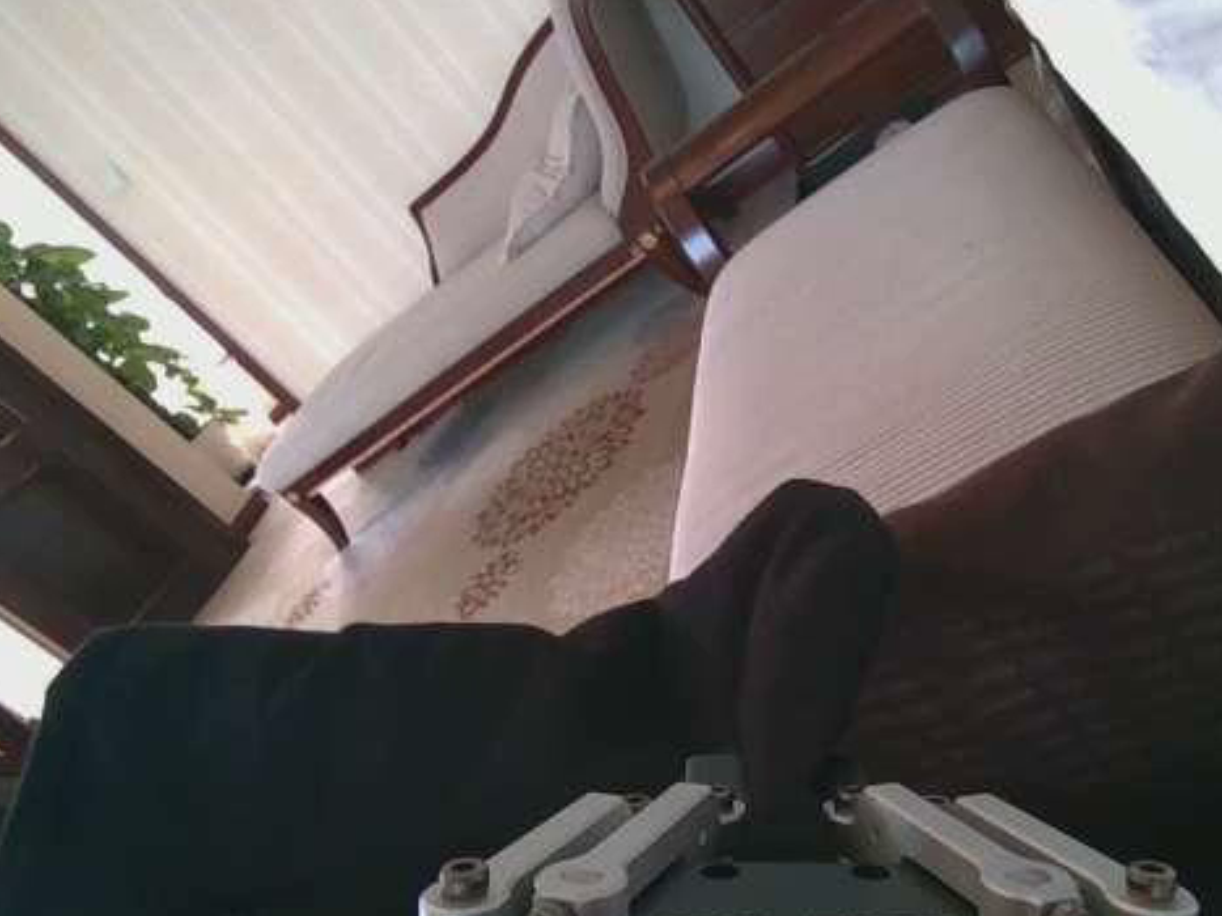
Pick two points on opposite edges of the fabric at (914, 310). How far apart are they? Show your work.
Physical size ~ 46.5 cm
Opposite edges: (691, 424), (1119, 208)
Size in the image = sqrt((1119 - 691)**2 + (424 - 208)**2) = 479 px
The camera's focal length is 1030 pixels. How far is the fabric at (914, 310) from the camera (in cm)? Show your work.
Depth = focal length * physical size / size in the image = 1030 * 46.5 / 479 = 100.0 cm
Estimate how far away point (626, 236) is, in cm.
273.7
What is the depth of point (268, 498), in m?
4.62
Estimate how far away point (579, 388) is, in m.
3.01
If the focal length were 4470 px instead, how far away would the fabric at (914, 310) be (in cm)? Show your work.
Depth = focal length * physical size / size in the image = 4470 * 46.5 / 479 = 433.9 cm
